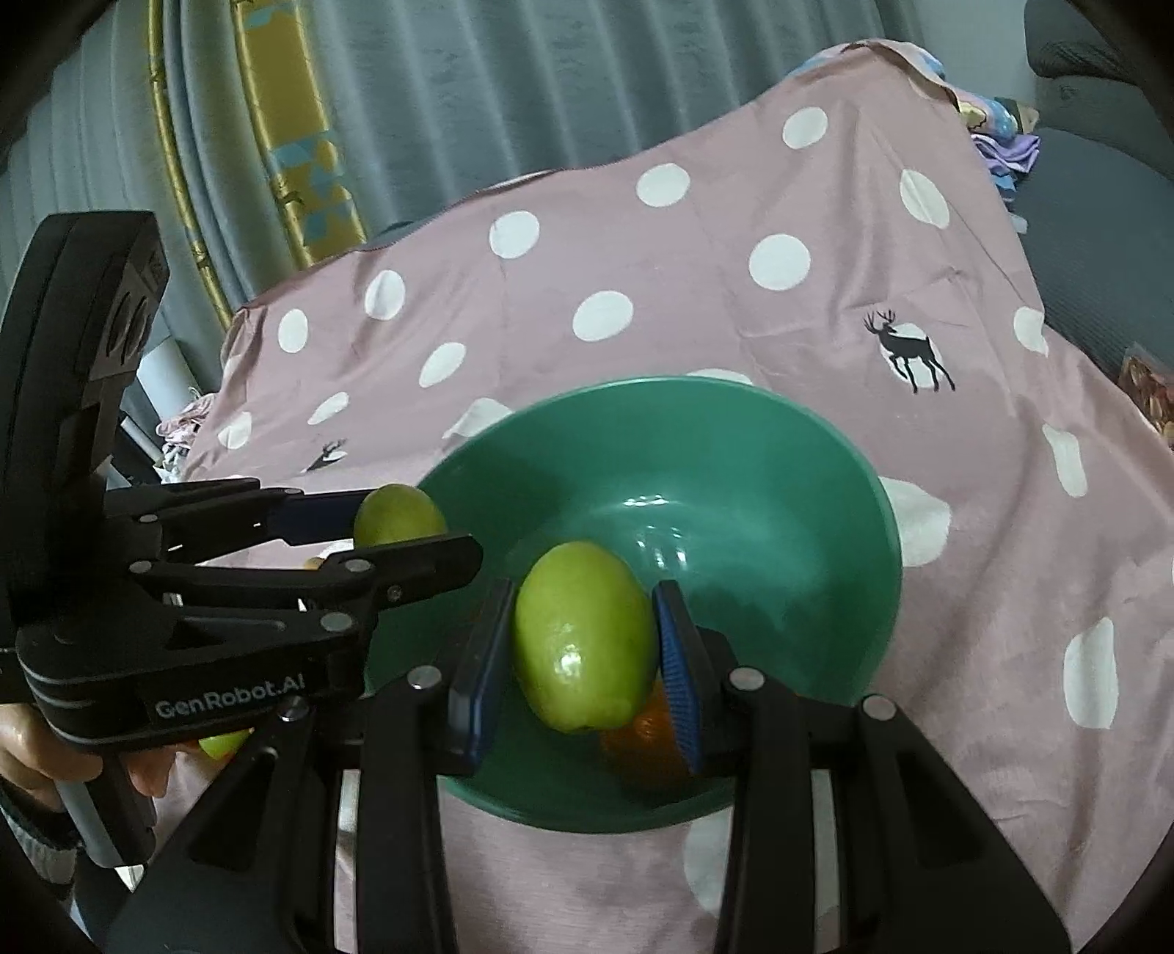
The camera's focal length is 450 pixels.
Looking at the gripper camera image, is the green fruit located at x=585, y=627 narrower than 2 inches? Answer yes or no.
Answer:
yes
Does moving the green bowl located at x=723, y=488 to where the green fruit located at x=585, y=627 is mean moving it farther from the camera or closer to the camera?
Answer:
closer
